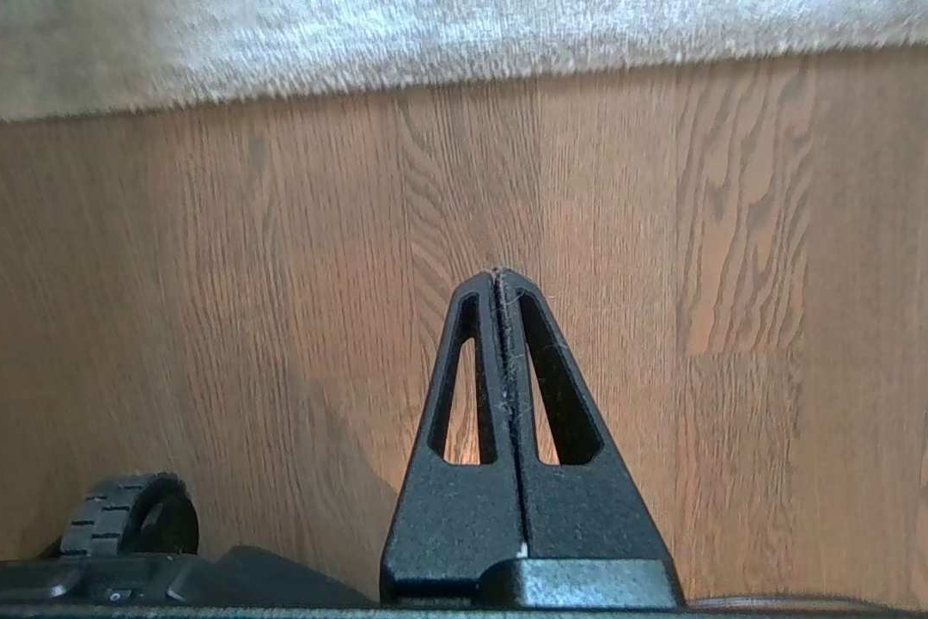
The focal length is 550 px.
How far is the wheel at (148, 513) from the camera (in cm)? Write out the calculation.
Actual span: about 10.7 cm
Edge pixels: (72, 516), (195, 512)
Apparent span = sqrt((195 - 72)^2 + (516 - 512)^2) = 123 px
Depth = focal length * actual span / apparent span = 550 * 10.7 / 123 = 47.8 cm
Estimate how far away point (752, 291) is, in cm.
51.7
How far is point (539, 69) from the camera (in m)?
0.481
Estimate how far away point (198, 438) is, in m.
0.570
